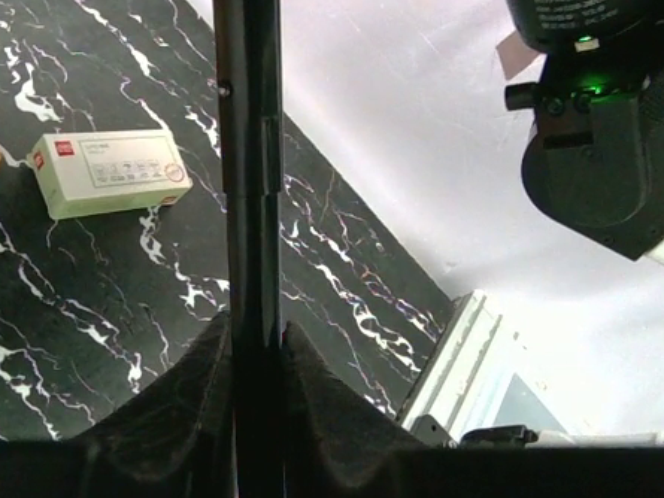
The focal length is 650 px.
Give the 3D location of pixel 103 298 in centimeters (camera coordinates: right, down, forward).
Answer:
(-17.2, 3.8, 47.0)

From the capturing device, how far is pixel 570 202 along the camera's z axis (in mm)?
259

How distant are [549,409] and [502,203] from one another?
25.4 cm

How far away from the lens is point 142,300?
490mm

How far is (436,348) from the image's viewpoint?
68.5 centimetres

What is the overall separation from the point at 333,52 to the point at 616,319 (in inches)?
15.85

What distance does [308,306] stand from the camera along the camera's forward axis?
1.957ft

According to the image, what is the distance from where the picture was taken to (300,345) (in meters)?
0.12

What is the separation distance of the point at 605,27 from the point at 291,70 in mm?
493

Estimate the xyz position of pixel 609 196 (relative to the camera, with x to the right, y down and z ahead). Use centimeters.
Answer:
(10.3, -2.0, 25.2)

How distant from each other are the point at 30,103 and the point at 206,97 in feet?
0.58

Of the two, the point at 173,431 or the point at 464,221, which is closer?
the point at 173,431

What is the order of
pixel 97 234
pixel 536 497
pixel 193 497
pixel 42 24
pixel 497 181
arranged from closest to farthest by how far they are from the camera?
pixel 536 497 → pixel 193 497 → pixel 97 234 → pixel 42 24 → pixel 497 181

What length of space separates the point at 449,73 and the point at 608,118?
0.41 metres

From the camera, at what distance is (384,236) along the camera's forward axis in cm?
70.9

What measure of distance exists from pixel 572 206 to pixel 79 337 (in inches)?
13.40

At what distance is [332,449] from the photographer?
0.245ft

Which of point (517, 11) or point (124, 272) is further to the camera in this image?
point (124, 272)

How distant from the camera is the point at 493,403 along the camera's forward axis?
27.62 inches

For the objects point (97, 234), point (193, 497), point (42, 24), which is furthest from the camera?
point (42, 24)

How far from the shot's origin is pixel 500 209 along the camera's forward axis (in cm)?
67.9

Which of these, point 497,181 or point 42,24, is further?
point 497,181

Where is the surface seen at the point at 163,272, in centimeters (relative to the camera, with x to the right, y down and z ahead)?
(-13.8, 1.9, 51.4)
